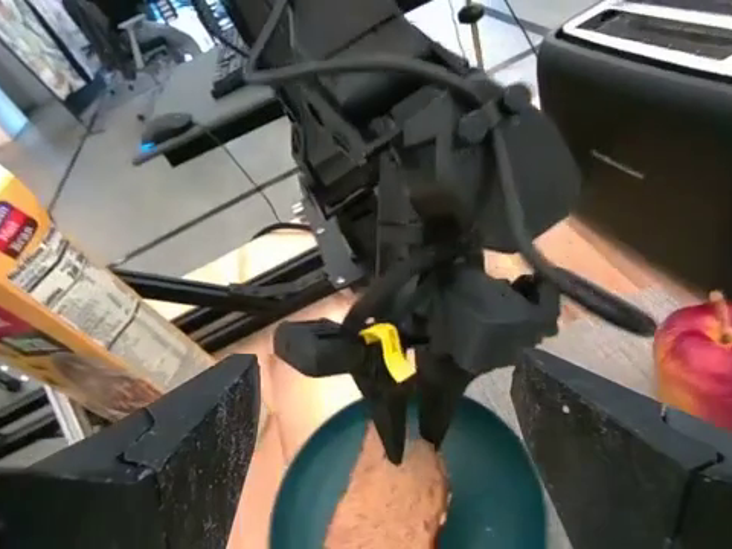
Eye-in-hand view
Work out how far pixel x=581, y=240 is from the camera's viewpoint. Depth: 494 mm.
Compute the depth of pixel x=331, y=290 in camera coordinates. The depth is 564 mm.
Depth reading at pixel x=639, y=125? 365 mm or so.
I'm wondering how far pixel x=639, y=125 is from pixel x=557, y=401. I get 349 mm.
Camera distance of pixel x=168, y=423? I'd say 68 mm.
